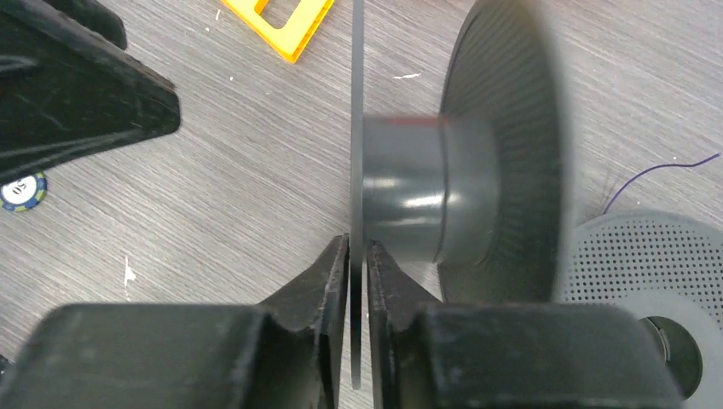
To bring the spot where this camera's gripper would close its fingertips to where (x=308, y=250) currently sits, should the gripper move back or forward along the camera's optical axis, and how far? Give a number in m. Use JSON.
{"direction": "forward", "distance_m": 0.158}

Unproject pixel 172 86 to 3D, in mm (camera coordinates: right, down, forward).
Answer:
(-55, -35, 106)

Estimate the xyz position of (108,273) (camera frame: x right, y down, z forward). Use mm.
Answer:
(-208, 55, 298)

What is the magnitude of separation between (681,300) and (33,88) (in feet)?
1.120

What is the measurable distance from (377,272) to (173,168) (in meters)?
0.275

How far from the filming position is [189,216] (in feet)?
1.014

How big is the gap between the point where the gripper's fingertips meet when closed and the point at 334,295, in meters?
0.056

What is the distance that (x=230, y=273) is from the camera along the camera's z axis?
302 millimetres

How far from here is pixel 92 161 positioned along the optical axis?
0.315 m

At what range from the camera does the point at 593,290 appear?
0.243m

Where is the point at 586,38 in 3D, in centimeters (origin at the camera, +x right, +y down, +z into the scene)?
(21.5, -16.1, 35.2)

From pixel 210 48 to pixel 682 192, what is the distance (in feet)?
1.469

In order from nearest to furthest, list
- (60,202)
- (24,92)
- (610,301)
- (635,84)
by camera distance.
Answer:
(24,92), (610,301), (60,202), (635,84)

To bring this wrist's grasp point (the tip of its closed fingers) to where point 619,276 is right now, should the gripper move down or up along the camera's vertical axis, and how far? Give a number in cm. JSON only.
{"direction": "down", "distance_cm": 3.1}

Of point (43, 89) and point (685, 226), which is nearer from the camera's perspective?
point (43, 89)

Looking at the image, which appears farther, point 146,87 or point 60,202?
point 60,202

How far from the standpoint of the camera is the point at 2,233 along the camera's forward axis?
0.301m

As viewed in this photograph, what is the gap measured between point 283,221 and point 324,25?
18.9cm

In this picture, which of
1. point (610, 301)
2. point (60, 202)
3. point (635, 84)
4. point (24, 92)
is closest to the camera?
point (24, 92)

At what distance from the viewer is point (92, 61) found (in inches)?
3.41

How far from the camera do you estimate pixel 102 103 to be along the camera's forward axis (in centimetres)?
9.3

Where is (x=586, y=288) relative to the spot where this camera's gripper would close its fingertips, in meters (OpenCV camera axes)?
(0.151, 0.038, 0.094)

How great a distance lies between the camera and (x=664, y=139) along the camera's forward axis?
0.336m

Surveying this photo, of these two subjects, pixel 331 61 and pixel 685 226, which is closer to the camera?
pixel 685 226

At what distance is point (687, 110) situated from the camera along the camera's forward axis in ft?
1.123

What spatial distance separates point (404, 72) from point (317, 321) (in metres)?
0.306

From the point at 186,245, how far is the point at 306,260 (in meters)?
0.101
